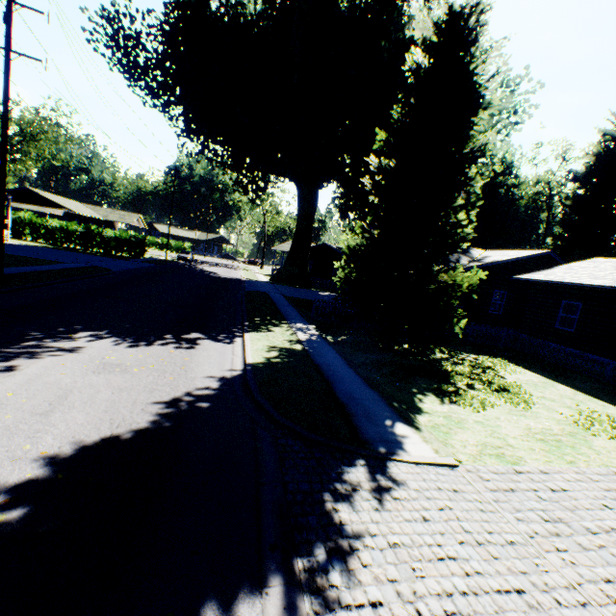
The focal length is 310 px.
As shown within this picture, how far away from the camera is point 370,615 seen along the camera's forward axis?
2.77 m

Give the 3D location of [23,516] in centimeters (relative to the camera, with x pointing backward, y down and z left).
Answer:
(-313, 212, 289)

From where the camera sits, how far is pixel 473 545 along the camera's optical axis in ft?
12.3

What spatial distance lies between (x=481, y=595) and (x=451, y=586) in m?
0.29

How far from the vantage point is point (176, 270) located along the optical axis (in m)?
31.0

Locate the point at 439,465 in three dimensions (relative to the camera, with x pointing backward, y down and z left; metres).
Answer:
(-5.30, 2.71, -2.26)

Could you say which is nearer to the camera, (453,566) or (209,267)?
(453,566)

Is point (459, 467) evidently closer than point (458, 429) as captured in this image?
Yes

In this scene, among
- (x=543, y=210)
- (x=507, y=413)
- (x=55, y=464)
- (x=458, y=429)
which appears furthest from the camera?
(x=543, y=210)

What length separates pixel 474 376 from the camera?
11.4 m

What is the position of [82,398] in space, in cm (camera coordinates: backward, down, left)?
(-543, 160, 398)

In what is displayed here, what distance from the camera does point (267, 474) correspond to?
4.34 m

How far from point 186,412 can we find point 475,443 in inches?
230

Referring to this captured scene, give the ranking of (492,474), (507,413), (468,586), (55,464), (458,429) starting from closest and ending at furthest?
(468,586), (55,464), (492,474), (458,429), (507,413)

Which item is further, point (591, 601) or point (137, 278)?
point (137, 278)

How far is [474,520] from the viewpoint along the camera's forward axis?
4.18 metres

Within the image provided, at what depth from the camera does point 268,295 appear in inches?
926

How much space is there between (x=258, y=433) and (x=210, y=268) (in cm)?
4150

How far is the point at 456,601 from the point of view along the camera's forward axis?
9.87ft

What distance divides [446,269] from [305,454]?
11.6 m

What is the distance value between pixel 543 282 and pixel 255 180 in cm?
2924

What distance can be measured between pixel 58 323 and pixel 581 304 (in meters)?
23.1

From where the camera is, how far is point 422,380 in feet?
32.8
